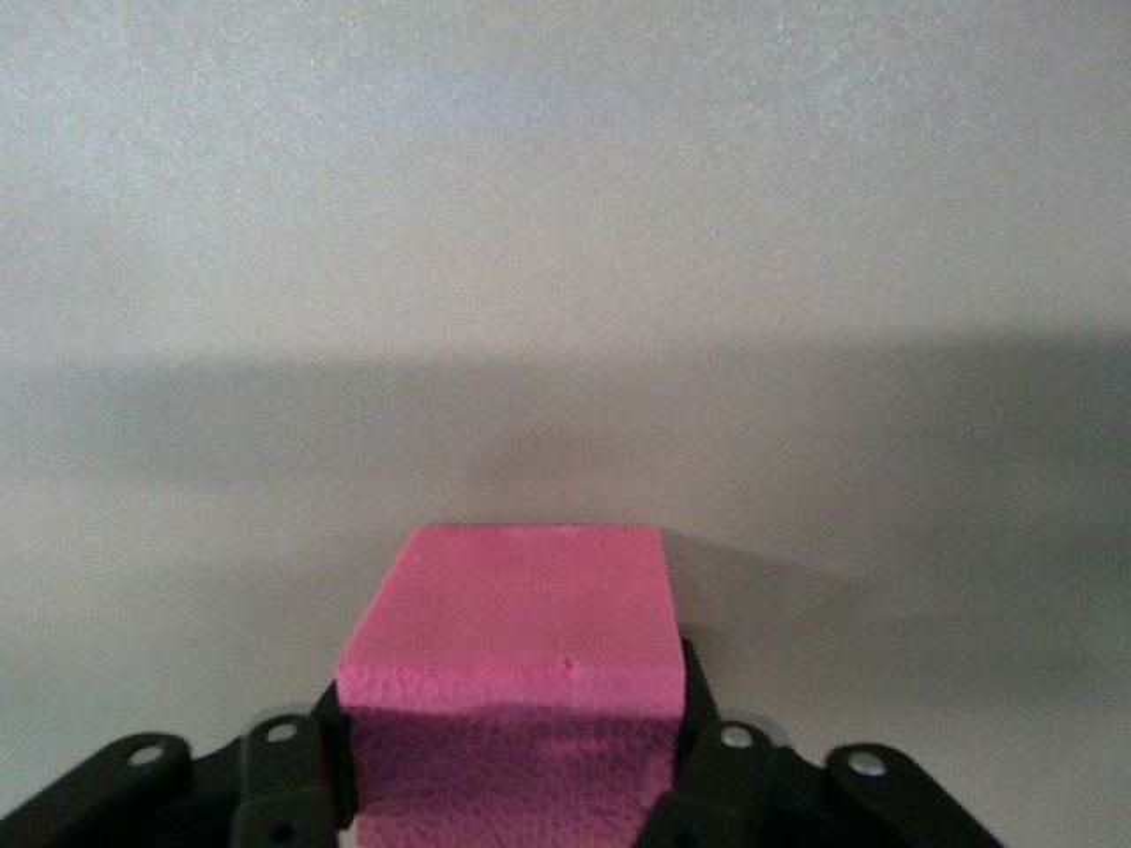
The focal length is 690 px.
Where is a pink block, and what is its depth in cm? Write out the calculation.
Position in the image: (513, 661)
Endpoints: (338, 687), (683, 687)
Size in the image = 683 − 338 = 345 px
Actual size ≈ 5.9 cm
Depth = focal length × actual size / size in the image = 690 × 5.9 / 345 = 11.8 cm
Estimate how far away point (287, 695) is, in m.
0.187
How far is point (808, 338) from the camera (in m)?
0.152
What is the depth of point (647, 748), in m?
0.116
